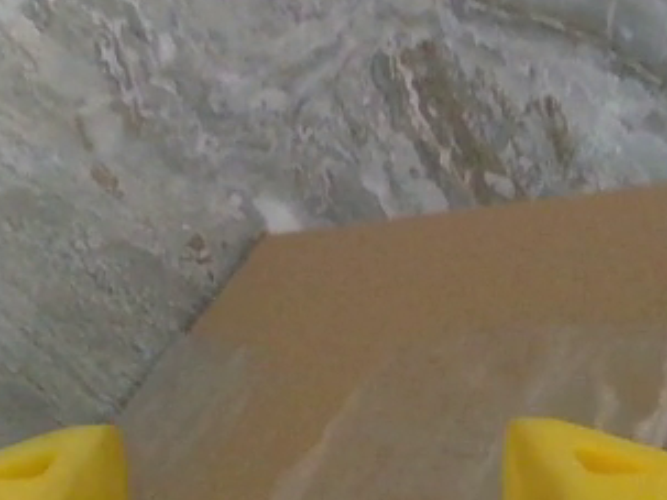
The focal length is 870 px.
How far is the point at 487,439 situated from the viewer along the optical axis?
137 millimetres

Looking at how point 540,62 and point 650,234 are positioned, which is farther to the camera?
point 540,62

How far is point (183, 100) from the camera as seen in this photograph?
0.261 meters

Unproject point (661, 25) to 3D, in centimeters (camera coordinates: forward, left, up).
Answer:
(40.5, -15.6, 10.7)

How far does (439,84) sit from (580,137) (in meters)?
0.078

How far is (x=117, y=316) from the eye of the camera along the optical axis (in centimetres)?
24.5

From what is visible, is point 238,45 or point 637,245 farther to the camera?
point 238,45

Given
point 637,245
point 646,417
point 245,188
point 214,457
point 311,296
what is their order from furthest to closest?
point 245,188, point 311,296, point 214,457, point 637,245, point 646,417

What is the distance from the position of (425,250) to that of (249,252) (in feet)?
0.290

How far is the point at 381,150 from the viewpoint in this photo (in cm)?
30.3

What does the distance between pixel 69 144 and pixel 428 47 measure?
0.144 metres

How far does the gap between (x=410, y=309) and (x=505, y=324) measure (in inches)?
1.15

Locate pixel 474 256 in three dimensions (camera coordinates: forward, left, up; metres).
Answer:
(0.176, -0.028, -0.001)

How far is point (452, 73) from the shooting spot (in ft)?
1.069

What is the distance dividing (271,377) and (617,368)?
0.292 feet

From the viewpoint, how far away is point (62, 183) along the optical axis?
0.238 meters

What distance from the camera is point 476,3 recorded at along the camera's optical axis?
0.336 meters

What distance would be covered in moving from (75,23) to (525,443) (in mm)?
199

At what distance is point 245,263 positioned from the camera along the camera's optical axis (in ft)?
0.859

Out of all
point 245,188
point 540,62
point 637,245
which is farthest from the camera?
point 540,62

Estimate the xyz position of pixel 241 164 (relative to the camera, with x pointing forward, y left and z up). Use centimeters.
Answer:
(27.1, 2.9, 2.7)

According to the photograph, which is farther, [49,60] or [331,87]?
[331,87]

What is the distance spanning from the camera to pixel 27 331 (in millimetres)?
230
